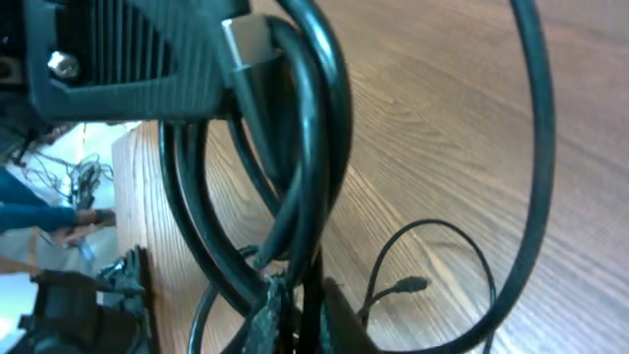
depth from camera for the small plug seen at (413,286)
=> 0.352 m
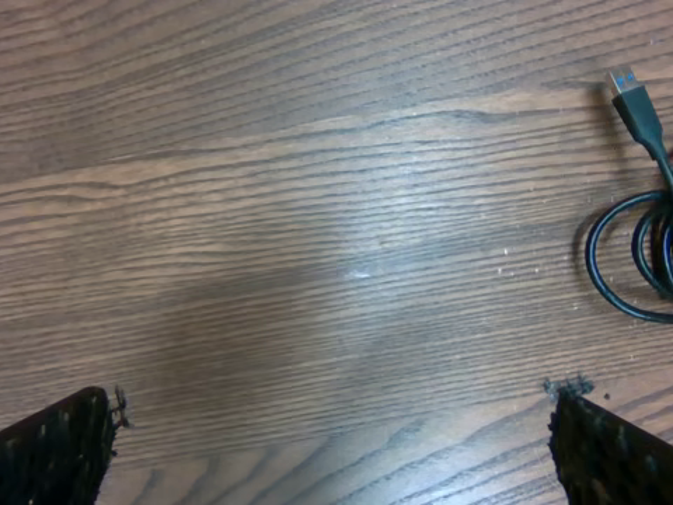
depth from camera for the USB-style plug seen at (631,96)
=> 0.219 m
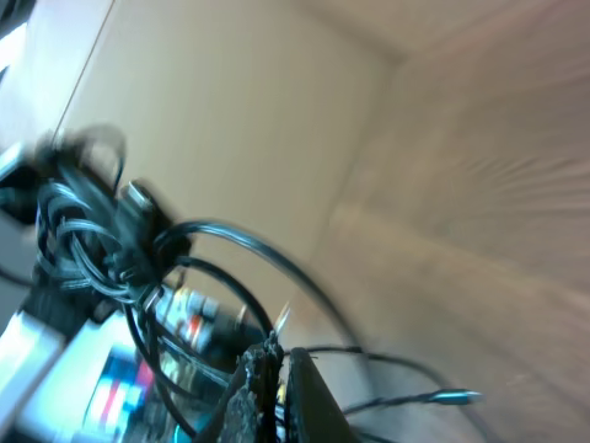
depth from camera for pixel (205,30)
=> 0.942 m
